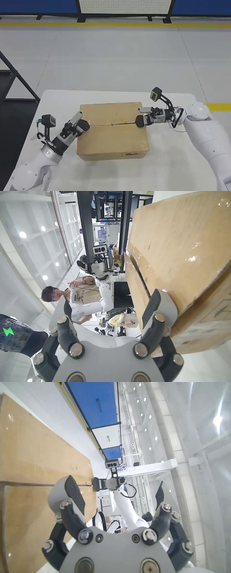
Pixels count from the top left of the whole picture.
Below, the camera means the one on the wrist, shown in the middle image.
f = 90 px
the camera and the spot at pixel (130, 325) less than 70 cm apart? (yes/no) no
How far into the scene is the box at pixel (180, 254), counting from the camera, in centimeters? 8.0 cm
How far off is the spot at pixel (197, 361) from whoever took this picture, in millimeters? 217 mm
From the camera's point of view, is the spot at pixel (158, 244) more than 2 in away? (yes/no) yes
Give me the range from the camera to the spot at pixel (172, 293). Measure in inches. 3.5 in
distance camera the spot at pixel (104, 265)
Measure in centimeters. 35.7 cm
